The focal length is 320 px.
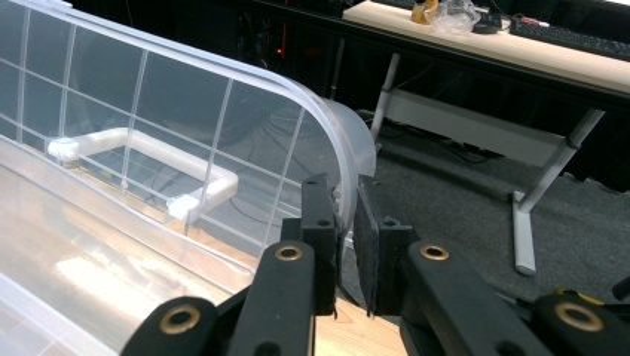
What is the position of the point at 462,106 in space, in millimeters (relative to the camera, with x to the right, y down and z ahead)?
(721, -349, 1565)

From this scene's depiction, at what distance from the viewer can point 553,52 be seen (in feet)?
2.873

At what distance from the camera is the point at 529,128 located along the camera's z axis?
4.226 ft

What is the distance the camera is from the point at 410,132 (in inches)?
73.36

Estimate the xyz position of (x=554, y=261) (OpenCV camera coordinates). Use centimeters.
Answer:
(95.5, 33.5, 127.2)

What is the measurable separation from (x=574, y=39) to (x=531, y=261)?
777mm

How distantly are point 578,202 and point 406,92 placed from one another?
1.034 metres

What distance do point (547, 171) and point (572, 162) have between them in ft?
1.790

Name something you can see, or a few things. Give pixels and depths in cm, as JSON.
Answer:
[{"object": "metal desk leg", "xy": [525, 236], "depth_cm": 131.3}]

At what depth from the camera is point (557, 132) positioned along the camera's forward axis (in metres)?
1.354

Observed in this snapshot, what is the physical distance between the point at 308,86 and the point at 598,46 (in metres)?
1.225

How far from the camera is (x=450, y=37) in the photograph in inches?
33.47

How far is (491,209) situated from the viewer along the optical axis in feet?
4.802

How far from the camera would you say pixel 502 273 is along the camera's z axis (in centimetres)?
120.1

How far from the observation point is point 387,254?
0.256ft

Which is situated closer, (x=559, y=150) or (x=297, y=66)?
(x=559, y=150)

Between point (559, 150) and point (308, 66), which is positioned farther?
point (308, 66)

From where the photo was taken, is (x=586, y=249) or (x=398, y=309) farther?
(x=586, y=249)
